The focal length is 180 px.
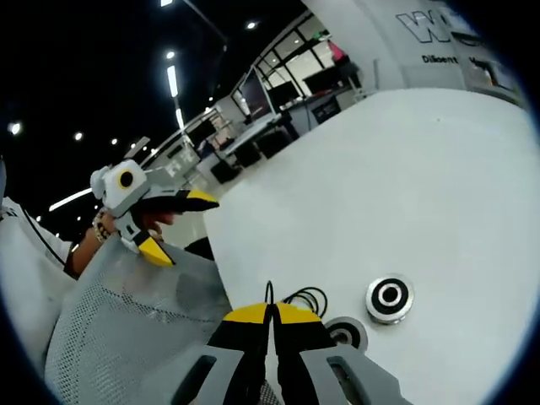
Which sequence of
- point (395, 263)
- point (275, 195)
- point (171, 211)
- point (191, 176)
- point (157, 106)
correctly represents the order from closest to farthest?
1. point (395, 263)
2. point (171, 211)
3. point (275, 195)
4. point (157, 106)
5. point (191, 176)

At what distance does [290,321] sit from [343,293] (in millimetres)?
95

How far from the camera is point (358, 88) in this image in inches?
65.73

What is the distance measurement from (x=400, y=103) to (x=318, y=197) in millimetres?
597

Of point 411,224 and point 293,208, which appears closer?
point 411,224

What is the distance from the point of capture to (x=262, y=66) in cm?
309.6

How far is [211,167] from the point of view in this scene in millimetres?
3520

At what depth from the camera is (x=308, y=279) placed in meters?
0.184

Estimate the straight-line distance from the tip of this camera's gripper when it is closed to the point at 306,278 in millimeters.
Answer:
71

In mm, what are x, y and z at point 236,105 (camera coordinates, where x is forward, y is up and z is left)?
(4516, 3267, 1058)

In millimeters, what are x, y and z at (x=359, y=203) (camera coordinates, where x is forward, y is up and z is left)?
(227, 15, -120)

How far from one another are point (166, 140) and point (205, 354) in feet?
19.565

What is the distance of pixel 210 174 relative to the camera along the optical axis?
3.605 meters

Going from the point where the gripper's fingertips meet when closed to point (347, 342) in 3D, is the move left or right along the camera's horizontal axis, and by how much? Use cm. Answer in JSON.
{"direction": "right", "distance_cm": 5.0}

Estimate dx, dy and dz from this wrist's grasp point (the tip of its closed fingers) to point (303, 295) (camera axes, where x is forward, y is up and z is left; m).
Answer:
(0.046, -0.023, -0.028)

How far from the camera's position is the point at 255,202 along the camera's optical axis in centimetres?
40.0

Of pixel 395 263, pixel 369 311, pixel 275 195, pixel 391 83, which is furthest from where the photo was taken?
pixel 391 83

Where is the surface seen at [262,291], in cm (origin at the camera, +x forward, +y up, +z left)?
(20.3, -9.3, 1.1)

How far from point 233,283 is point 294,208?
0.515ft

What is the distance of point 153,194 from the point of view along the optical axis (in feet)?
0.738

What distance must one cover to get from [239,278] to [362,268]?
16.5cm

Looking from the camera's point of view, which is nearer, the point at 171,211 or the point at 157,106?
the point at 171,211

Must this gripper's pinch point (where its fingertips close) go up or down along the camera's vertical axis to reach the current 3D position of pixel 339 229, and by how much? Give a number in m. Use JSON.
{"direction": "up", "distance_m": 0.043}

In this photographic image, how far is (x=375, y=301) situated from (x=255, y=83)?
766 mm

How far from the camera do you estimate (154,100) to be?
2.504 meters

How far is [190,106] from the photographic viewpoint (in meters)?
3.768

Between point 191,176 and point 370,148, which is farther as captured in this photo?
point 191,176
